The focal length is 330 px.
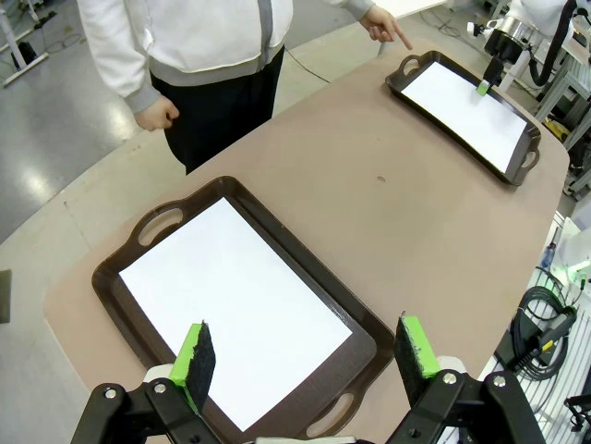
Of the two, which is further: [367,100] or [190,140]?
[190,140]

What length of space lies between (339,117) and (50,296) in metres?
0.64

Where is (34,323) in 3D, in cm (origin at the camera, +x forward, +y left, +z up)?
(119.0, 123.4, -46.0)

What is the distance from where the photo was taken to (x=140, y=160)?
1615 mm

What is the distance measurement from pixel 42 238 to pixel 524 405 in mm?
1893

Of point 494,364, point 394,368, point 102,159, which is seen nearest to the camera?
point 394,368

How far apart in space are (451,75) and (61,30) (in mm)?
3387

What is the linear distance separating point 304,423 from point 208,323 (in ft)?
0.64

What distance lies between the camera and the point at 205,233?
0.51 metres

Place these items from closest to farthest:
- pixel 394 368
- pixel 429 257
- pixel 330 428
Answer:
pixel 330 428, pixel 394 368, pixel 429 257

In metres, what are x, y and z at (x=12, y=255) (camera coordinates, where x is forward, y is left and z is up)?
(1.310, 1.500, -0.157)

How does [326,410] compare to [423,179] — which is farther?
[423,179]

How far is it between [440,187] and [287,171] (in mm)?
299

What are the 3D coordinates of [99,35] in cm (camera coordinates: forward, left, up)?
(44.4, 34.2, 33.2)

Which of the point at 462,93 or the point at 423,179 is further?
the point at 462,93

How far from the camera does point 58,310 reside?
43.8cm

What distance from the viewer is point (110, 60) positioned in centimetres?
48.5

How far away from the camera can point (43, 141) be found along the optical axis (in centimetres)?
163.5

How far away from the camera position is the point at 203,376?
117 mm

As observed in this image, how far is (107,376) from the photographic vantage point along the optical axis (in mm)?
407

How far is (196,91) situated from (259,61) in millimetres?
147

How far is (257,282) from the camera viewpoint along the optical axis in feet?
1.60

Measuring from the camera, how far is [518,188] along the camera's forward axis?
633 mm
